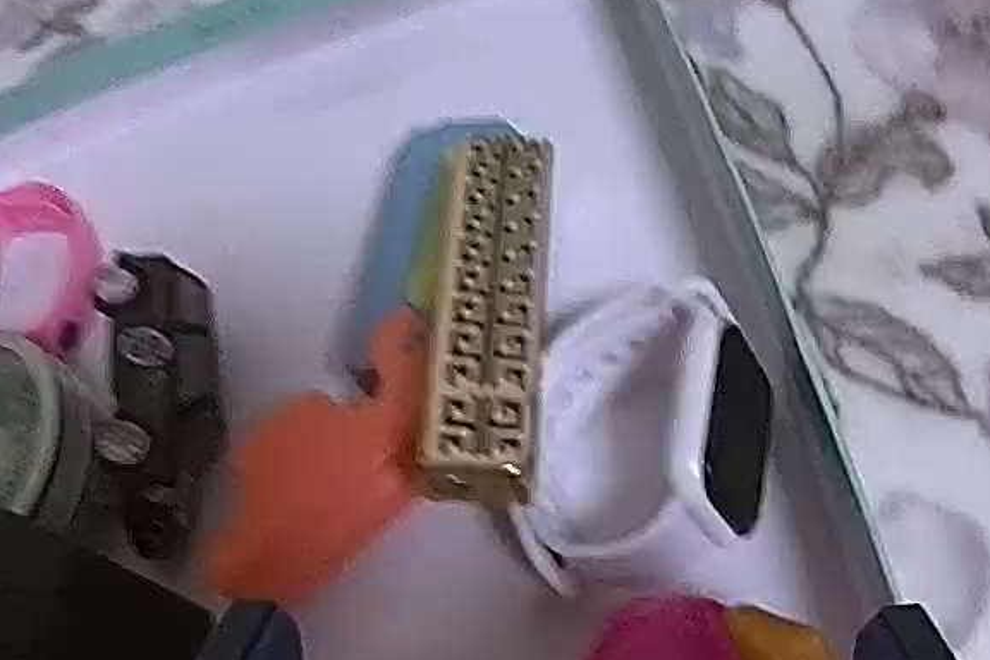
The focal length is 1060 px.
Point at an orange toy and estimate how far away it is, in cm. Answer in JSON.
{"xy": [318, 478], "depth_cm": 21.0}
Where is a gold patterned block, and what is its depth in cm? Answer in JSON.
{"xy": [490, 366], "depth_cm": 20.1}
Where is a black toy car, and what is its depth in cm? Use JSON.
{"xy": [164, 401], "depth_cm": 22.1}
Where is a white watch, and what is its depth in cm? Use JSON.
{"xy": [671, 444], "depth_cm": 18.6}
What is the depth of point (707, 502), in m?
0.186
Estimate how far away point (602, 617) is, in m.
0.207
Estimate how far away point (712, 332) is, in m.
0.196
